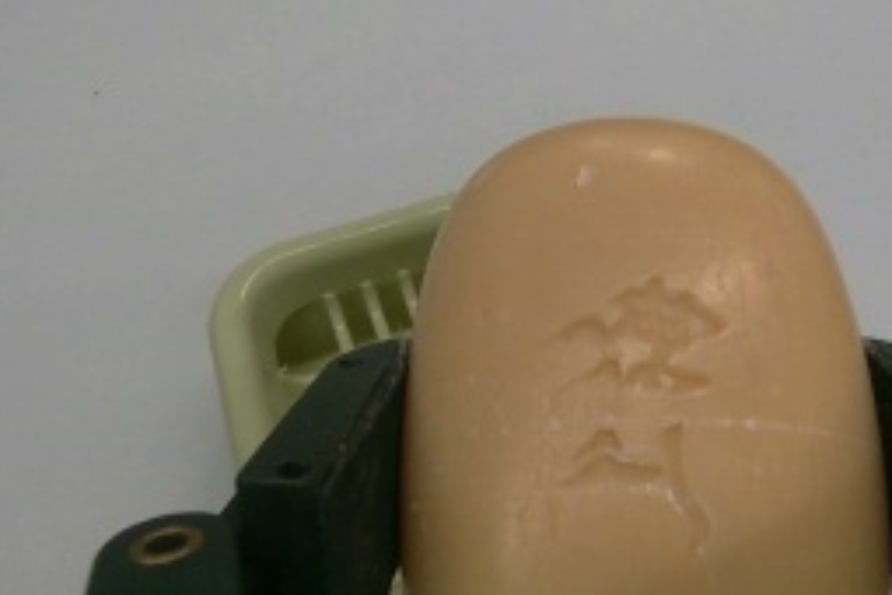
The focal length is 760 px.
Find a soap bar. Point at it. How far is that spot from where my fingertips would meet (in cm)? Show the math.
Where the fingertips would meet: pixel (621, 393), depth ~ 11.2 cm
Soap bar: pixel (648, 502), depth ~ 7.3 cm
Ahead = object depth - fingertip depth = 7.3 - 11.2 = -3.9 cm
Right of the fingertips ~ -0.1 cm
Down from the fingertips ~ 0.8 cm
Total distance = sqrt(ahead**2 + right**2 + down**2) = sqrt((-3.9)**2 + (-0.1)**2 + 0.8**2) = 4.0 cm
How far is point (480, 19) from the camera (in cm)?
25.2
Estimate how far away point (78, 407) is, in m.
0.177
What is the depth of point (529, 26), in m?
0.251
